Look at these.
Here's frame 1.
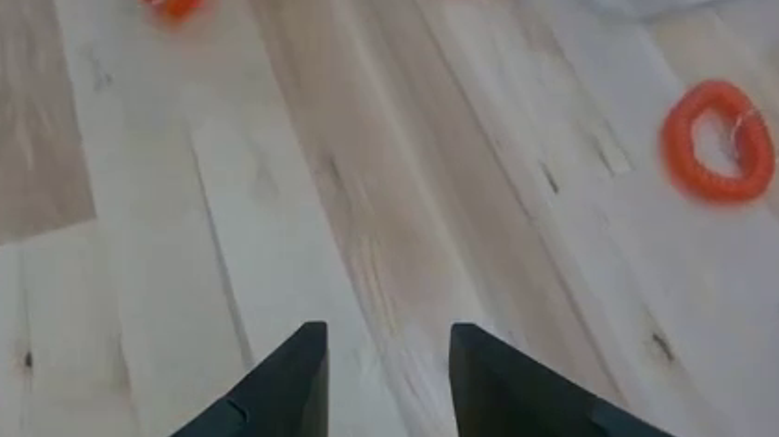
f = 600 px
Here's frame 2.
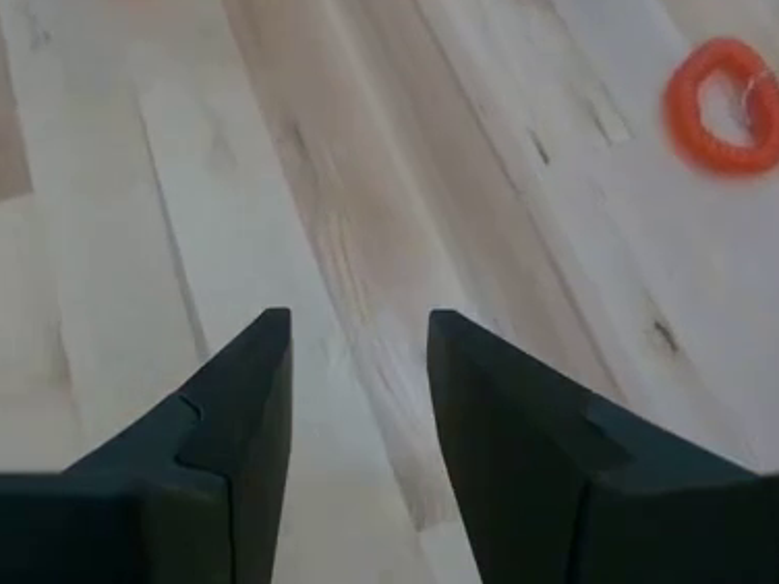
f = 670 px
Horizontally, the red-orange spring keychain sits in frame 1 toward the right.
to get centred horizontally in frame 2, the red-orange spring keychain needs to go left.
